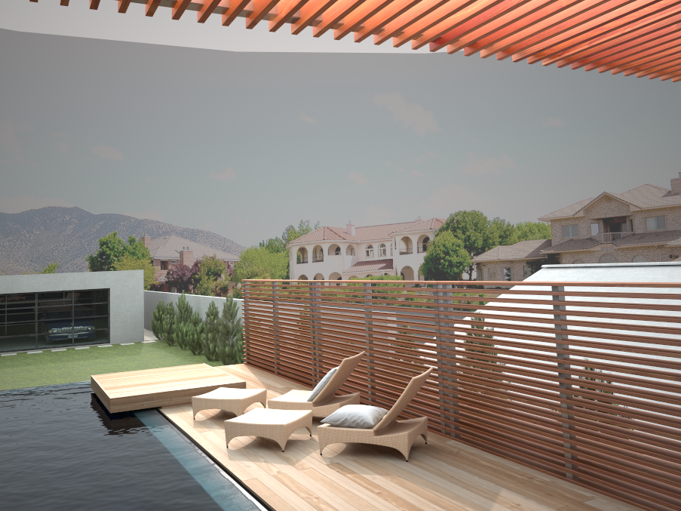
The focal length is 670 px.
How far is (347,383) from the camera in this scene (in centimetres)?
993

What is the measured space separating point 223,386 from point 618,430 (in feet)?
20.8

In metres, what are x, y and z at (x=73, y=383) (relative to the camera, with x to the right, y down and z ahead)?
(-4.95, 2.36, 12.72)

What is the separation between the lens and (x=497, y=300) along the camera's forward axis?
6.81 metres

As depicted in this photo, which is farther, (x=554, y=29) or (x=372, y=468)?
(x=372, y=468)

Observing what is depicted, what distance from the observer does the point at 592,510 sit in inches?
212

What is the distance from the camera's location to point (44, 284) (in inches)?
993

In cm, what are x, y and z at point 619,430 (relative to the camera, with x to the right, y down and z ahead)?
(228, 142, 560)

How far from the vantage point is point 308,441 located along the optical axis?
7857 millimetres

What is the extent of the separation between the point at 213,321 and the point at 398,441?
44.1ft

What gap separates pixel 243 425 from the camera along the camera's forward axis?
25.1 ft

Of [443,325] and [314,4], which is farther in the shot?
[443,325]

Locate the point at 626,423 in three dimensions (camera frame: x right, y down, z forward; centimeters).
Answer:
(228, 133, 546)

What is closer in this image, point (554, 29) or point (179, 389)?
point (554, 29)

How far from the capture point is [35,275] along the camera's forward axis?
25087 mm

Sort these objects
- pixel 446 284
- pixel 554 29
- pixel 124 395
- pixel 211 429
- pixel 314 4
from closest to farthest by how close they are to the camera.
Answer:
1. pixel 314 4
2. pixel 554 29
3. pixel 446 284
4. pixel 211 429
5. pixel 124 395

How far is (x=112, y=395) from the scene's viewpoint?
9.90m

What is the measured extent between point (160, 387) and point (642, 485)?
282 inches

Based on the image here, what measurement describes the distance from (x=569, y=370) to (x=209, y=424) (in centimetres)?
485

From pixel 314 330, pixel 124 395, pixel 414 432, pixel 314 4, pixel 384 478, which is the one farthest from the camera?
pixel 314 330

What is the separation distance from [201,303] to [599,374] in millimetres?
18358

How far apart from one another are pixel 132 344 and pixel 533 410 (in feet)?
70.8

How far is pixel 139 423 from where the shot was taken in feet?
30.1
